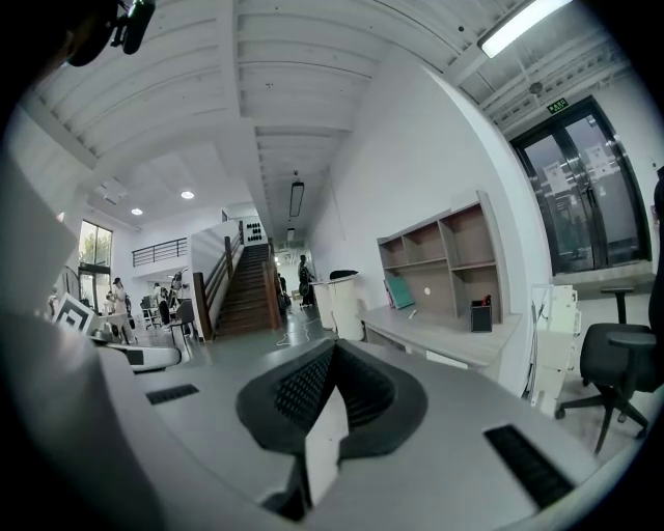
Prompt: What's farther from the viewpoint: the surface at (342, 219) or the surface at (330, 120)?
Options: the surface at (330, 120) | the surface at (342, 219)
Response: the surface at (342, 219)

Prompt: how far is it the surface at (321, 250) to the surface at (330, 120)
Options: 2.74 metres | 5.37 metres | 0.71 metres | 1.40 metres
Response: 2.74 metres

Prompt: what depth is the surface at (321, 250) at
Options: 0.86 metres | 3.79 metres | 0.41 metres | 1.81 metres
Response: 3.79 metres

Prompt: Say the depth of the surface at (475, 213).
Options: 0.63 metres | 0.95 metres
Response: 0.63 metres

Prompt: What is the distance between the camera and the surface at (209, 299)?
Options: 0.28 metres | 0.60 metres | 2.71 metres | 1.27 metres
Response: 2.71 metres

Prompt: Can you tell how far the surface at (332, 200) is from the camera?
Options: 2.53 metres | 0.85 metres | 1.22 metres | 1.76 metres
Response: 2.53 metres

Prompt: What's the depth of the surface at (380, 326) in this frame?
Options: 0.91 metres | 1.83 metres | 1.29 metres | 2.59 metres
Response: 0.91 metres

